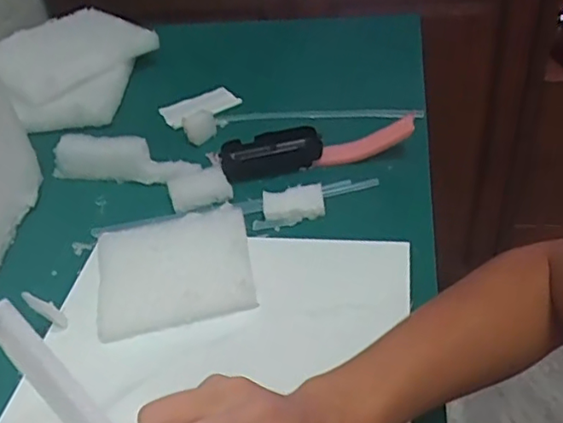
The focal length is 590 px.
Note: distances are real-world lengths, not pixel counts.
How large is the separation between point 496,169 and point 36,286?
110.0cm

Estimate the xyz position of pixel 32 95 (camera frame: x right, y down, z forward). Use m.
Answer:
(-0.325, -0.151, 0.770)

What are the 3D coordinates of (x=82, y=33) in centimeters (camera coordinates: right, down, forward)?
(-30.1, -26.8, 89.0)

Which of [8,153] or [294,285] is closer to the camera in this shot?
[294,285]

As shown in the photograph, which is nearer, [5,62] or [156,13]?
[5,62]

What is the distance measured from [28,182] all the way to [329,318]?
372mm

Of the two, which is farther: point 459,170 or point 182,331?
point 459,170

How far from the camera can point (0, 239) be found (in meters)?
0.587

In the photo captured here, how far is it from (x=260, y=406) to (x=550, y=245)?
263 millimetres

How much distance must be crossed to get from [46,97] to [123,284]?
0.366 m

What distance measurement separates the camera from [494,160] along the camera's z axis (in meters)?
1.349

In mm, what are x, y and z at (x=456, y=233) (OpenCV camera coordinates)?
(425, 53, 1431)

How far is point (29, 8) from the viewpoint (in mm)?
1022

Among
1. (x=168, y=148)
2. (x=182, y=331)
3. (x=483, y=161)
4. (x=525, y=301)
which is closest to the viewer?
(x=525, y=301)

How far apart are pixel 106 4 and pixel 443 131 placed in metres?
0.805

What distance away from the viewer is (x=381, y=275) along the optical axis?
506mm

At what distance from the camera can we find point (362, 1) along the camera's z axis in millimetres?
986

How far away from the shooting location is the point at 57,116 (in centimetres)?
75.4

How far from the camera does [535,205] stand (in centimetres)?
120.0

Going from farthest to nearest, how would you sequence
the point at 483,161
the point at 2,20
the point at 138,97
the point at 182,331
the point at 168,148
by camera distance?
the point at 483,161 > the point at 2,20 > the point at 138,97 > the point at 168,148 > the point at 182,331

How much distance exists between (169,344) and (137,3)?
73.7 cm

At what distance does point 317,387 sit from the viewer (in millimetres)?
337

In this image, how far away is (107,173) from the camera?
0.662 meters
